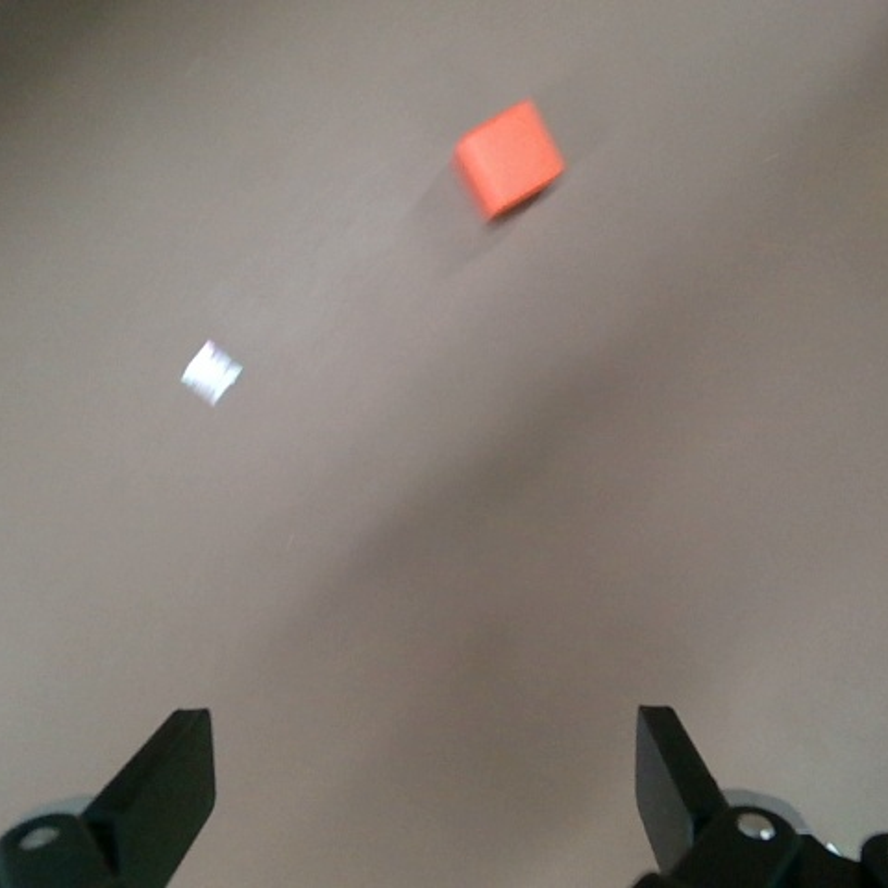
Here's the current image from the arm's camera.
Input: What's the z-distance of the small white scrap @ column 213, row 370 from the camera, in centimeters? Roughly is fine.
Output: The distance between the lens and the small white scrap @ column 213, row 370 is 49 cm.
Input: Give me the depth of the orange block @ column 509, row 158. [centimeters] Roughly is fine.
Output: The z-distance from the camera to the orange block @ column 509, row 158 is 45 cm.
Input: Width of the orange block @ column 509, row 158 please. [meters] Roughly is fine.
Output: The orange block @ column 509, row 158 is approximately 0.06 m in width.
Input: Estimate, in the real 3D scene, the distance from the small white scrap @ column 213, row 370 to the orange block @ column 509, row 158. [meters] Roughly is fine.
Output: A string stretched from the small white scrap @ column 213, row 370 to the orange block @ column 509, row 158 would measure 0.24 m.
